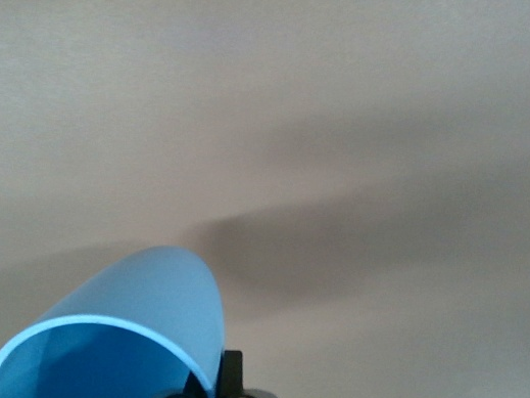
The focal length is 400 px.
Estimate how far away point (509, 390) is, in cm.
36.0
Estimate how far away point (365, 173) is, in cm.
28.5
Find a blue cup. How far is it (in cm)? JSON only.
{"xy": [124, 341], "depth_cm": 19.9}
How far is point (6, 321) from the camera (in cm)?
31.0
